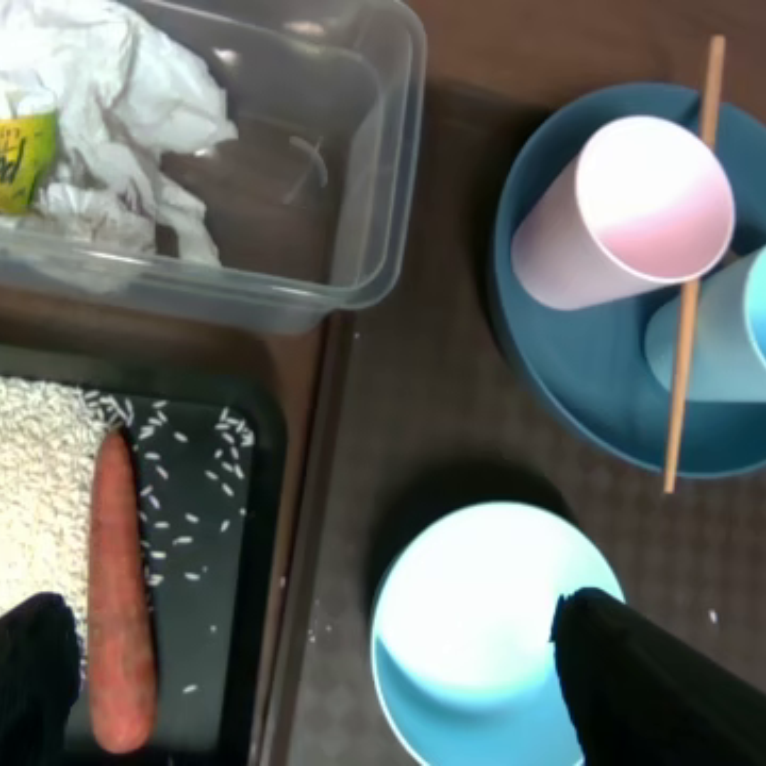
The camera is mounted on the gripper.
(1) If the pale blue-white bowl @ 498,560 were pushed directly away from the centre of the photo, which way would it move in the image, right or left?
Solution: right
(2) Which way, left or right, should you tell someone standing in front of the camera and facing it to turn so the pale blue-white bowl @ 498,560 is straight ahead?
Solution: left
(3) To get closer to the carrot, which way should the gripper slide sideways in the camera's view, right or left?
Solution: left
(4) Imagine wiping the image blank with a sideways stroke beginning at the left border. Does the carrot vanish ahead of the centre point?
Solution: yes
